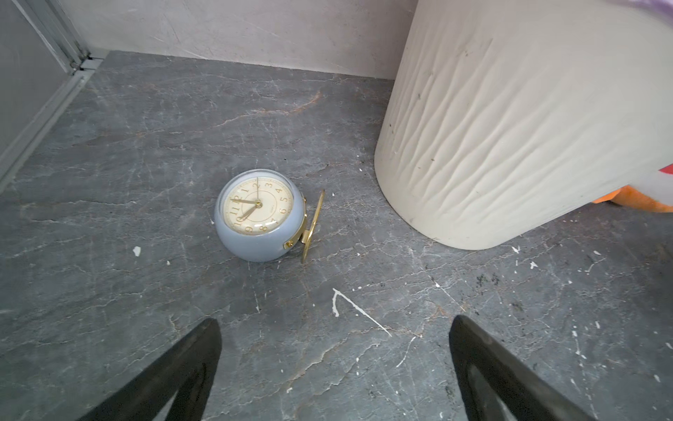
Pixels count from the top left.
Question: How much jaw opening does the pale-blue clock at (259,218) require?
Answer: 84 millimetres

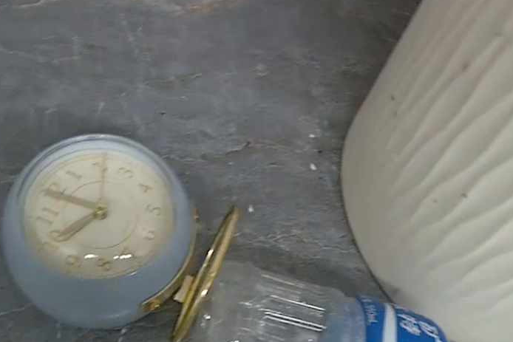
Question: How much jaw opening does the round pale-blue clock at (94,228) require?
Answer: 86 millimetres

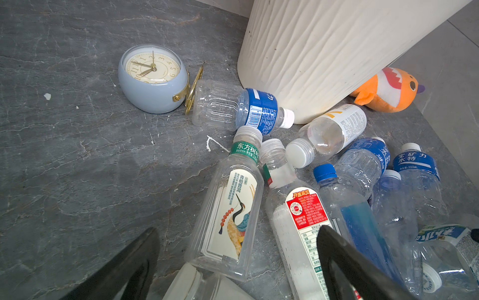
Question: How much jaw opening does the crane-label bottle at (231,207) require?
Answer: 56 millimetres

